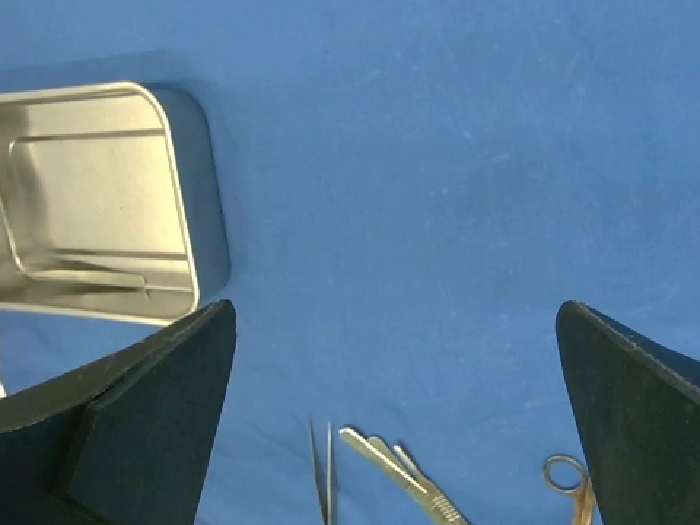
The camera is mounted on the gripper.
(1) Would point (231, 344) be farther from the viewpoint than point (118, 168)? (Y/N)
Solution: N
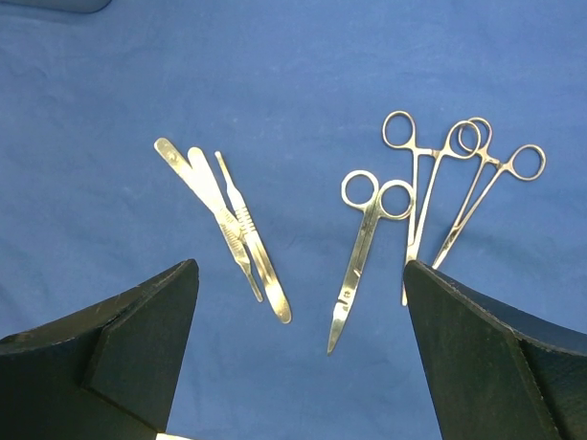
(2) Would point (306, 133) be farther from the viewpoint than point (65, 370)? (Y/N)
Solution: Y
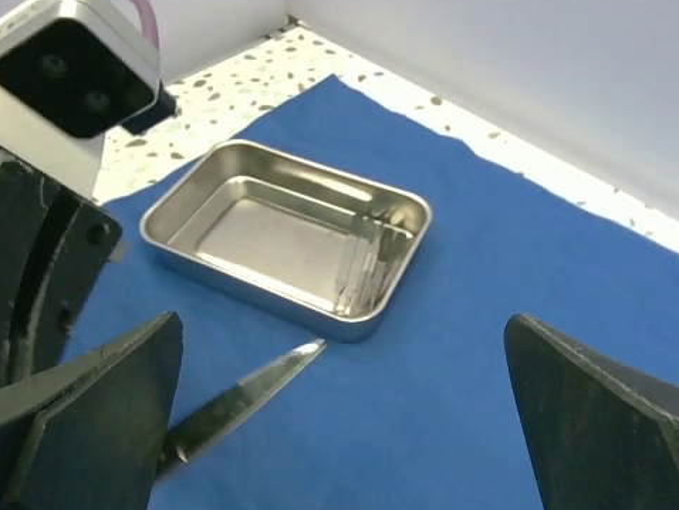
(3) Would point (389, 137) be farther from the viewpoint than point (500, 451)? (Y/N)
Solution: Y
